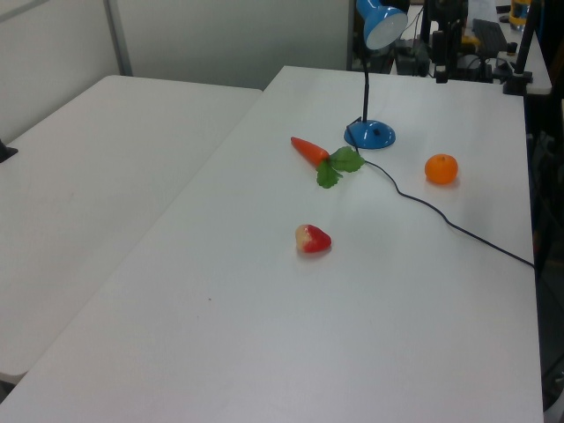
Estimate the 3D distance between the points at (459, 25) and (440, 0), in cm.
11.3
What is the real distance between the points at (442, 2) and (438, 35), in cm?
6.2
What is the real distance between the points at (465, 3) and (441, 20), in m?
0.05
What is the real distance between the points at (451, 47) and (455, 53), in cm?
8.6
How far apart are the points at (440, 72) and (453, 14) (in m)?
0.11
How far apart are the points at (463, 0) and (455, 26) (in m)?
0.07
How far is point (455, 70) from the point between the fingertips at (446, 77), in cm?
4.3
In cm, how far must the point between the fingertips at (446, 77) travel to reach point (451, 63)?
4.6
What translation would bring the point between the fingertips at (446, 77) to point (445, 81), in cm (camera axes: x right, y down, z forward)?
-1.5, 1.9, -4.2
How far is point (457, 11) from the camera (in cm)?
99.6
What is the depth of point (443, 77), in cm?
103.7
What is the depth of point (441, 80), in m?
1.04
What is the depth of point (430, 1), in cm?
101.0
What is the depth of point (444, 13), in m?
1.00
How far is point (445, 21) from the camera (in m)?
1.00
